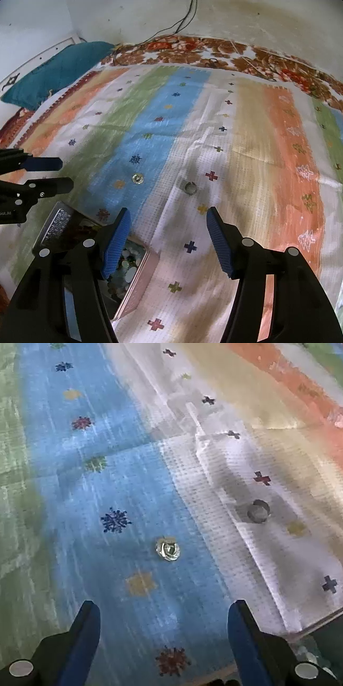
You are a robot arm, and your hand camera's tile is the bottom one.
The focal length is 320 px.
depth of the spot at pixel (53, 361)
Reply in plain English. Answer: The spot at pixel (53, 361) sits 35.5 cm from the camera.
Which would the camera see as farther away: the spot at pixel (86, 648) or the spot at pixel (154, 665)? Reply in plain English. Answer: Of the two, the spot at pixel (86, 648) and the spot at pixel (154, 665), the farther is the spot at pixel (154, 665).
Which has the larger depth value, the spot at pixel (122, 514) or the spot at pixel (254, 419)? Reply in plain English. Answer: Measured from the camera, the farther of the spot at pixel (122, 514) and the spot at pixel (254, 419) is the spot at pixel (254, 419).
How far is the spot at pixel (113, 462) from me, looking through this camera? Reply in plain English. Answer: The estimated depth of the spot at pixel (113, 462) from the camera is 27.7 cm.
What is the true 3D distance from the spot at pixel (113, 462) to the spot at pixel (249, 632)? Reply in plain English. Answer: The spot at pixel (113, 462) and the spot at pixel (249, 632) are 21.4 cm apart.
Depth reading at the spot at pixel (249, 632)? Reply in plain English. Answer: The scene depth at the spot at pixel (249, 632) is 9.6 cm.
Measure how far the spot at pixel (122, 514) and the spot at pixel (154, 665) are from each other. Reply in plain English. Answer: Going straight from the spot at pixel (122, 514) to the spot at pixel (154, 665) covers 11.8 cm.
